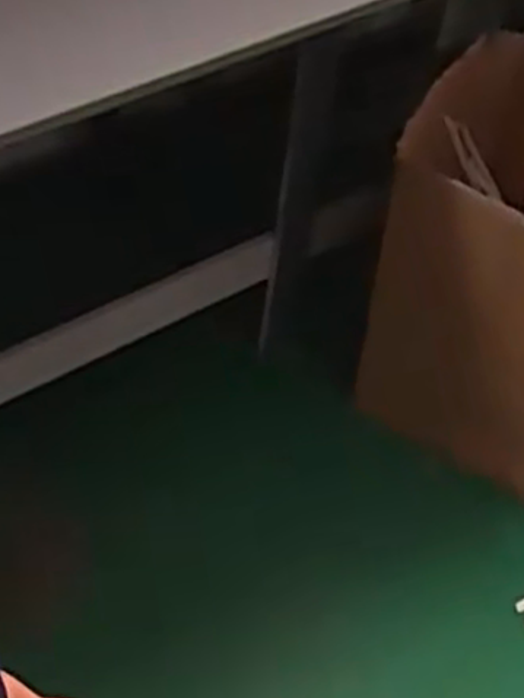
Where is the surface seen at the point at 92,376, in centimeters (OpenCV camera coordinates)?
(-34.9, 6.2, 214.9)

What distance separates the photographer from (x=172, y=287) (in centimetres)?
175.2

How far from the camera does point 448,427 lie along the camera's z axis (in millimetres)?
2006

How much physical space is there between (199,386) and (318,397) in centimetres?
24.9

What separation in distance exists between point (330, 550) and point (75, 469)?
1.883ft

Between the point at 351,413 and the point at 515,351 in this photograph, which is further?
the point at 351,413

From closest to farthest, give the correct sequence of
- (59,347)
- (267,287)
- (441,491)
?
(59,347), (267,287), (441,491)

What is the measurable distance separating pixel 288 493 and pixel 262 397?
0.225 metres

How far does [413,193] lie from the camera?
5.391 ft

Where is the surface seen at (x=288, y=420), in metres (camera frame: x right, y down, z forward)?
(0.054, 0.151, 2.140)

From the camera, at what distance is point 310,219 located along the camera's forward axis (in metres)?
1.906

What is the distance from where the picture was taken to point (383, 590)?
2162 millimetres

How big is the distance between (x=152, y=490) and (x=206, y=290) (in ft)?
1.919

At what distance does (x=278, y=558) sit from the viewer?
2245mm

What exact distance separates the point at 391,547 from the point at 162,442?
20.93 inches

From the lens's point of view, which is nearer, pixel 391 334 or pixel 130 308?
pixel 130 308

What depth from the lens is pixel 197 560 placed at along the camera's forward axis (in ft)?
7.457

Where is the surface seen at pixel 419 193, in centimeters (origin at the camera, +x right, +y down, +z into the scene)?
(24.0, -23.2, 163.9)

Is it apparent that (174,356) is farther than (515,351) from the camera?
Yes

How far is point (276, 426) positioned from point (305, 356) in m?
0.170

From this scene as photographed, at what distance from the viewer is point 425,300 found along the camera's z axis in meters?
1.826

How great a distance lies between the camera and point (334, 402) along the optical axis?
6.890 feet

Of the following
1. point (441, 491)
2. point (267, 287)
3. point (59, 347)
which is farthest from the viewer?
point (441, 491)
